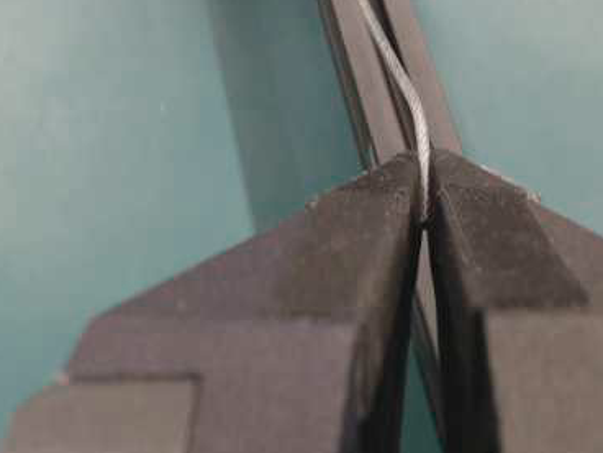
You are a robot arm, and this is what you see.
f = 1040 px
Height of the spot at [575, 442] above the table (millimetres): 166
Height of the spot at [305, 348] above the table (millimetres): 163
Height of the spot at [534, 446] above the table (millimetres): 166
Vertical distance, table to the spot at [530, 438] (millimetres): 165
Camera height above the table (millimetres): 221
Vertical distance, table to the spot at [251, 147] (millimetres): 0
